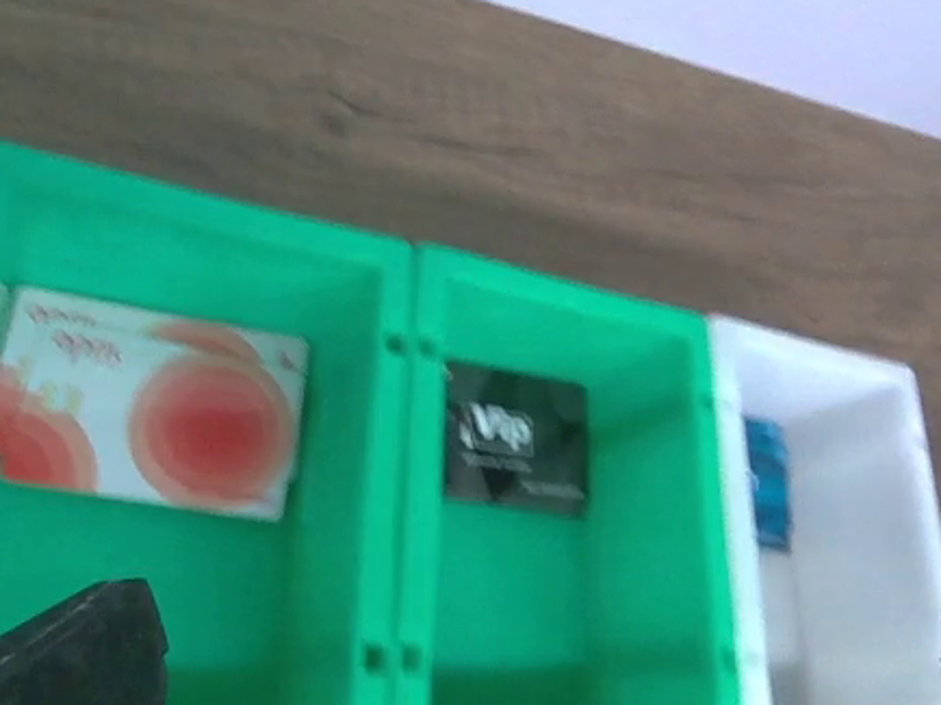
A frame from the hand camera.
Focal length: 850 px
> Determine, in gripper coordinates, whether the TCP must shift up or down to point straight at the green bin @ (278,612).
Down
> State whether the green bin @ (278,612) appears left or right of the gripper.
Left
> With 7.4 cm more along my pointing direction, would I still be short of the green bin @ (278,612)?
Yes
